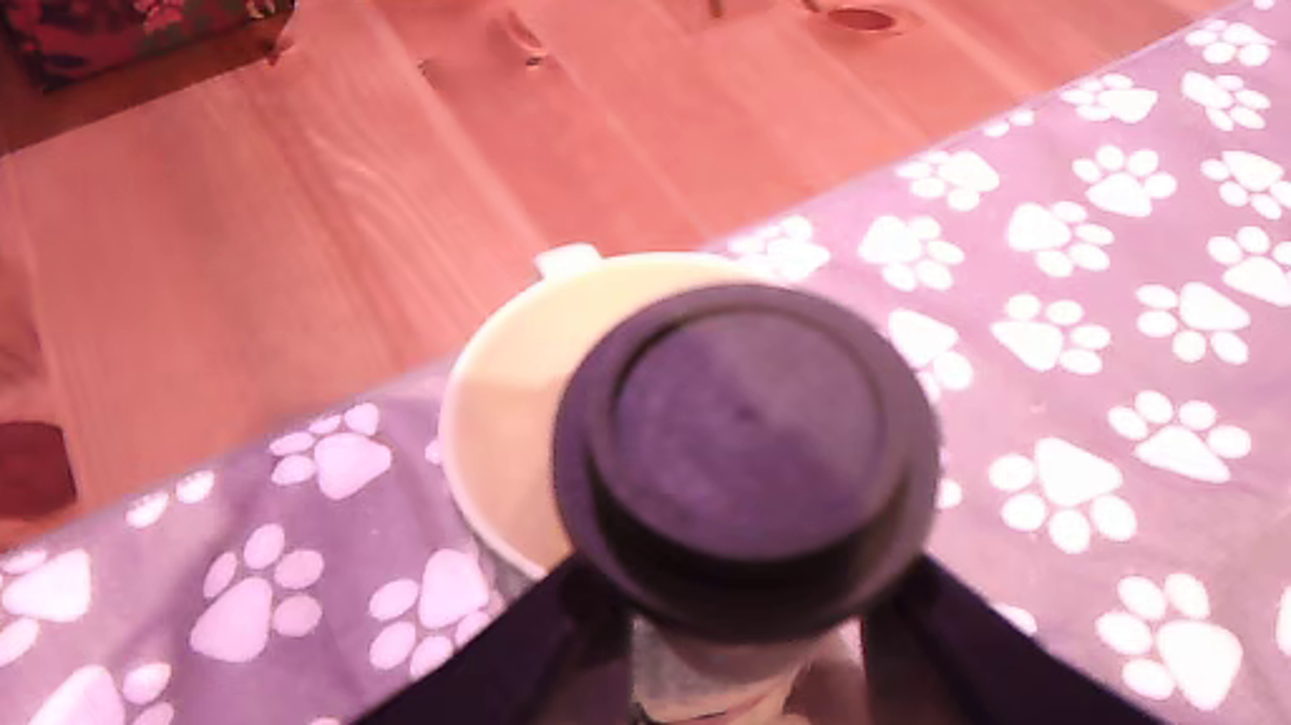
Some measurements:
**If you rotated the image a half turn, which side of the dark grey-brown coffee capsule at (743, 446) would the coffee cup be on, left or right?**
right

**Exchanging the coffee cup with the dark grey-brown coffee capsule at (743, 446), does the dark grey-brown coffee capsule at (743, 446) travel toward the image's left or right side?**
left

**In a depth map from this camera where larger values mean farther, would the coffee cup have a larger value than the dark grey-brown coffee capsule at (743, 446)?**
yes

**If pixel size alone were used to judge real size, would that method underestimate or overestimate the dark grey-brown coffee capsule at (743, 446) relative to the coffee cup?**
overestimate

